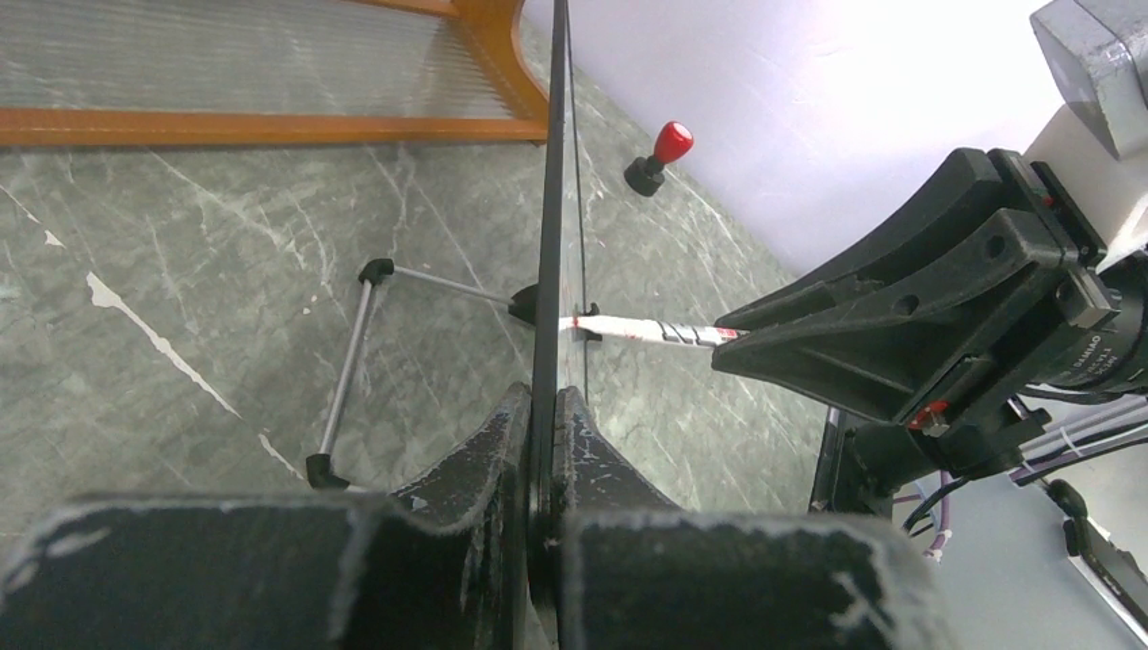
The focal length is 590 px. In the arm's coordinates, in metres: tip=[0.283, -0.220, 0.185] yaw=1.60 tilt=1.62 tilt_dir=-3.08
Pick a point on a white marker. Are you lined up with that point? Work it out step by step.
White marker: pixel (631, 328)
Where the gripper would land if it went straight down: (355, 595)
Gap right in the image ~ 0.062 m
Gap up in the image ~ 0.086 m
Image right, in the arm's axes = (cos(yaw), sin(yaw)) = (cos(1.60), sin(1.60)) = (-0.029, 1.000)
Image up, in the arm's axes = (-sin(yaw), cos(yaw)) = (-1.000, -0.029)
Move = gap right * image right + gap up * image up = 0.062 * (-0.029, 1.000) + 0.086 * (-1.000, -0.029) = (-0.088, 0.060) m
New position = tip + move = (0.283, -0.220) + (-0.088, 0.060) = (0.195, -0.160) m
Length of the move = sqrt((-0.088)**2 + 0.060**2) = 0.107 m
Lined up (within 0.02 m)? 0.107 >= 0.02, so no
